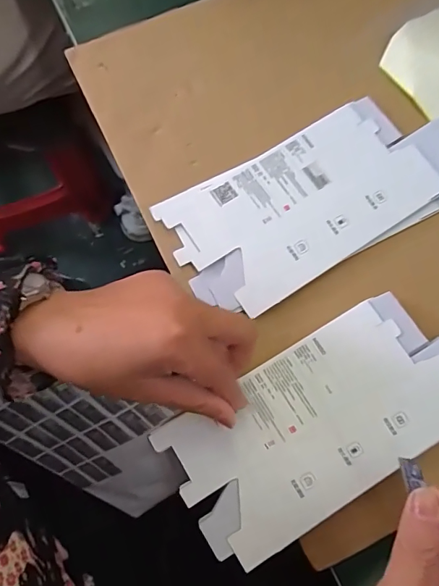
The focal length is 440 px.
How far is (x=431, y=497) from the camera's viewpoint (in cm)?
23.0

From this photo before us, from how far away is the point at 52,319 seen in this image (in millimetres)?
265

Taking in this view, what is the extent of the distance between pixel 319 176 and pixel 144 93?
178 millimetres

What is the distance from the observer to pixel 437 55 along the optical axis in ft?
1.391

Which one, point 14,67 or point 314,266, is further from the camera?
point 14,67

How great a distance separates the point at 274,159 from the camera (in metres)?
0.402

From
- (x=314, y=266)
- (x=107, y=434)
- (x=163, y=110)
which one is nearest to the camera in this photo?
(x=107, y=434)

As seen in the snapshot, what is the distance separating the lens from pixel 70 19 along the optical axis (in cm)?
47.9

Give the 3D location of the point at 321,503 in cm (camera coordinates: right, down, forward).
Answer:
(7.5, 15.4, 30.0)

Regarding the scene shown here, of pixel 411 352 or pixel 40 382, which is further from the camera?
pixel 411 352

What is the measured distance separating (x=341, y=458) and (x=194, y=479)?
11.1 cm

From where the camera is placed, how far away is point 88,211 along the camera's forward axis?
3.750 ft

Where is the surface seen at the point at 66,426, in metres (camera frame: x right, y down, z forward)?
(-0.117, 0.104, 0.328)

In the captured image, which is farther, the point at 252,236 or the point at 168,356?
the point at 252,236

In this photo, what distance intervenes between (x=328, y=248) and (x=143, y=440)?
0.722ft

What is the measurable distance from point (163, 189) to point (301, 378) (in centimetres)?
20.2

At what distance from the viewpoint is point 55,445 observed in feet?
1.122

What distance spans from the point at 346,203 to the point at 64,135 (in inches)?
34.55

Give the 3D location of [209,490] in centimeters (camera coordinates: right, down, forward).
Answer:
(-0.7, 14.7, 30.7)

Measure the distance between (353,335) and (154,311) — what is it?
0.569 feet

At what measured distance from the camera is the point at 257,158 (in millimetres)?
405

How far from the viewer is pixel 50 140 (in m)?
1.070

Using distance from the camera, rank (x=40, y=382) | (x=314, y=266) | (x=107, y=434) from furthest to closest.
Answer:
1. (x=314, y=266)
2. (x=107, y=434)
3. (x=40, y=382)
